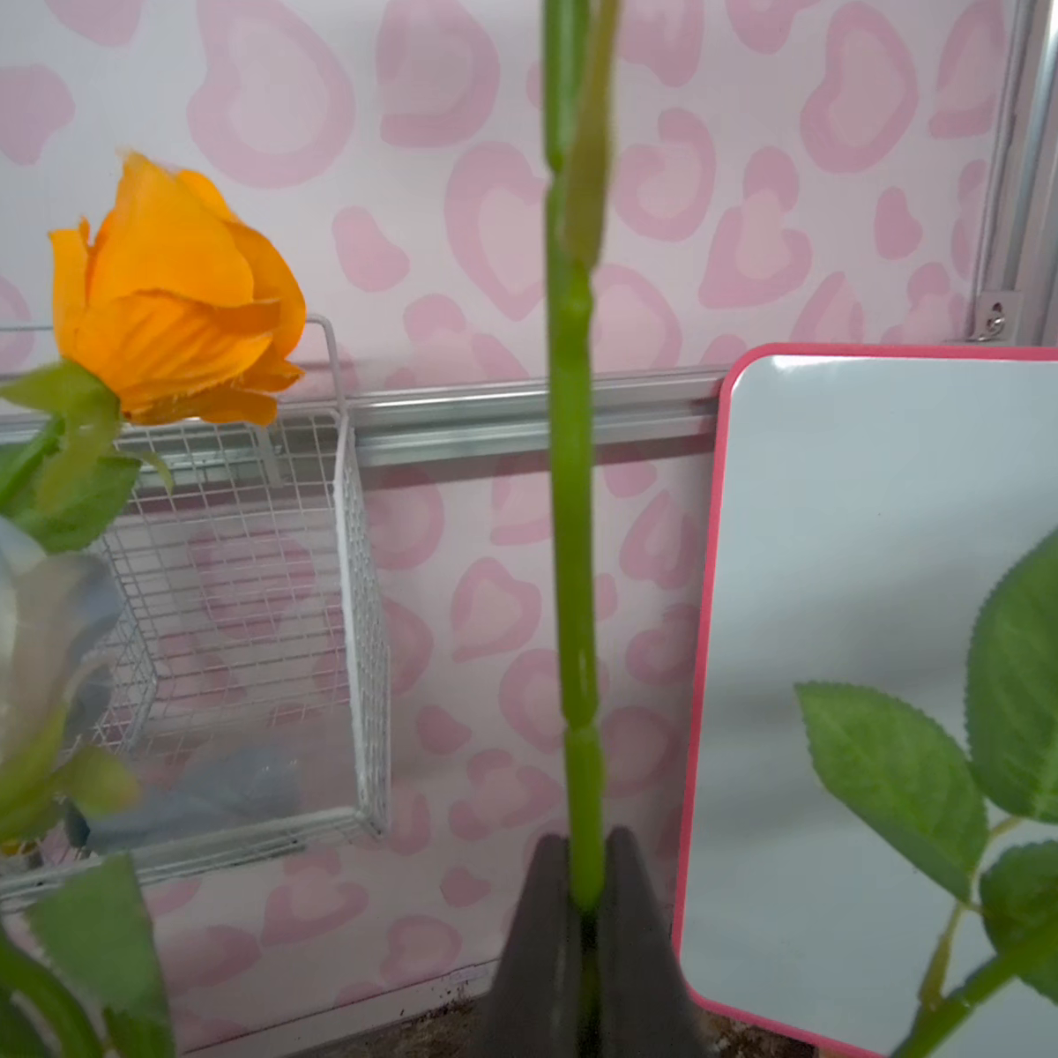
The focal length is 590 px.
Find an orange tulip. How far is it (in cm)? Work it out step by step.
Position in the image: (177, 299)
Opposite edges: (104, 384), (255, 231)
Apparent span = √((255 - 104)² + (384 - 231)²) = 215 px
True span ≈ 5.4 cm
Depth = focal length · true span / apparent span = 590 · 5.4 / 215 = 14.8 cm
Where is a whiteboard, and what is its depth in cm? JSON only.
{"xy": [900, 465], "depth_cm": 28.9}
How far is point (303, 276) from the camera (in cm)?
29.4
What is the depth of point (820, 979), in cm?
32.4
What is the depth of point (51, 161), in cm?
25.6
